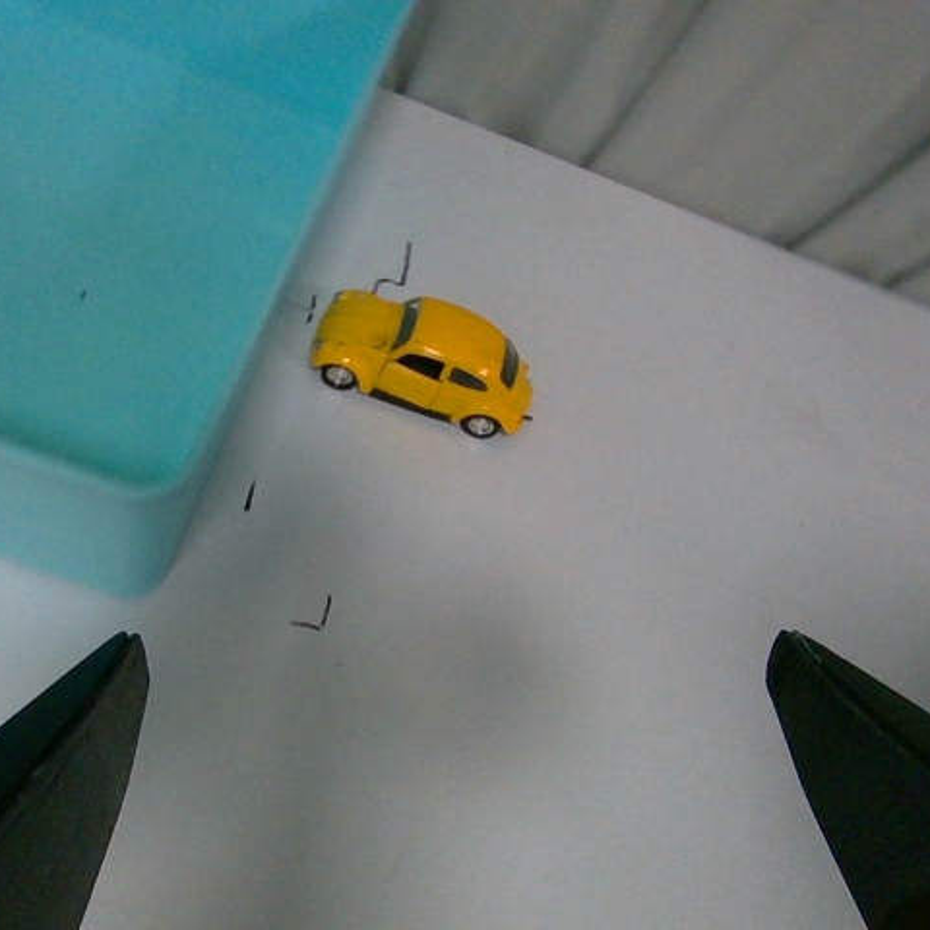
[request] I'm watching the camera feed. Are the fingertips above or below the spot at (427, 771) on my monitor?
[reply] The fingertips appear above the spot at (427, 771) in the 2D image.
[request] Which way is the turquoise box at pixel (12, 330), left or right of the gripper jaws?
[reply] To center on the turquoise box at pixel (12, 330), the arm must translate left.
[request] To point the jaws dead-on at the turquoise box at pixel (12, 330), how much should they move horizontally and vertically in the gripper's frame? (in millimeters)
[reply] To line the gripper up with the turquoise box at pixel (12, 330) in its own frame, it should move 158 mm left and 37 mm down.
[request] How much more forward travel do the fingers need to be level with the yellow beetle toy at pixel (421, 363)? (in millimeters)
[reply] The forward offset of the yellow beetle toy at pixel (421, 363) from the gripper's fingertips along the gripper's pointing direction is 242 mm.
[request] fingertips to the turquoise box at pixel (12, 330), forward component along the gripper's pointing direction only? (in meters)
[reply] Along where the gripper points, the separation between its tips and the turquoise box at pixel (12, 330) is 0.227 m.
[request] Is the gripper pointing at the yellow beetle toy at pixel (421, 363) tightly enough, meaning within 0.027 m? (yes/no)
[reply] no
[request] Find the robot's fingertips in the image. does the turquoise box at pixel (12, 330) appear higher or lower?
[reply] The turquoise box at pixel (12, 330) is higher in the image.
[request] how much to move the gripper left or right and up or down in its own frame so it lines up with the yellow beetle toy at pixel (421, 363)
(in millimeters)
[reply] The alignment correction needed for the yellow beetle toy at pixel (421, 363) in the gripper's frame is 11 mm right and 58 mm down.
